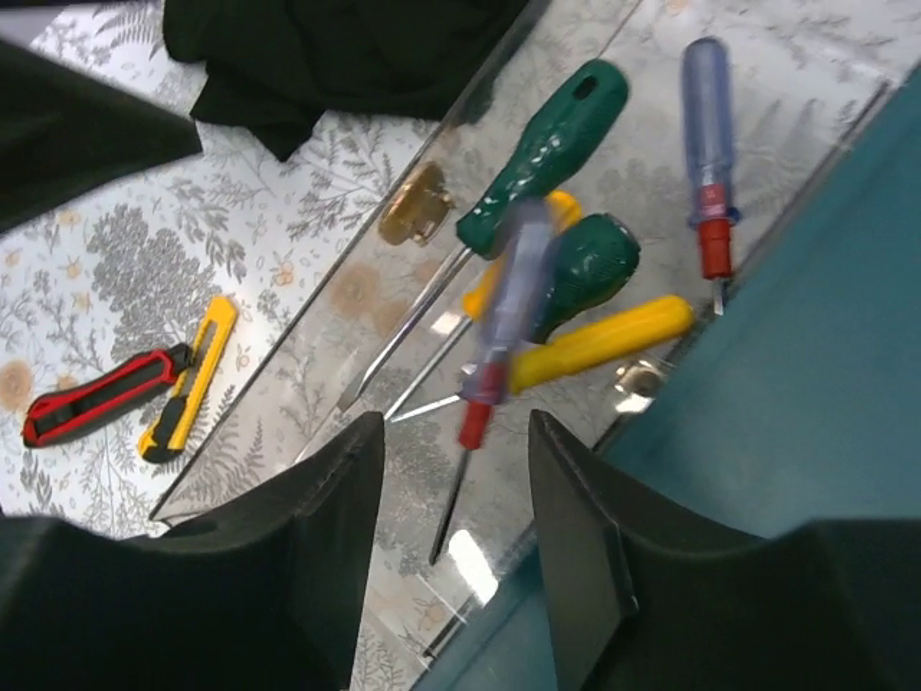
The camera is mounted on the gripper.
(1) For someone behind the camera facing the same way, is the yellow-handled screwdriver at (659, 320) on their right-hand side?
Solution: yes
(2) If the frame stays fixed, which way must the picture move to put the cloth at (289, 61) in the centre, right or left?
Solution: right
(3) Would rotating the camera to the right push the cloth at (289, 61) further from the centre of view?
Solution: yes
(4) In the camera's view, which direction should the gripper travel to get farther from the blue-handled screwdriver at (708, 151), left or right?
Solution: left
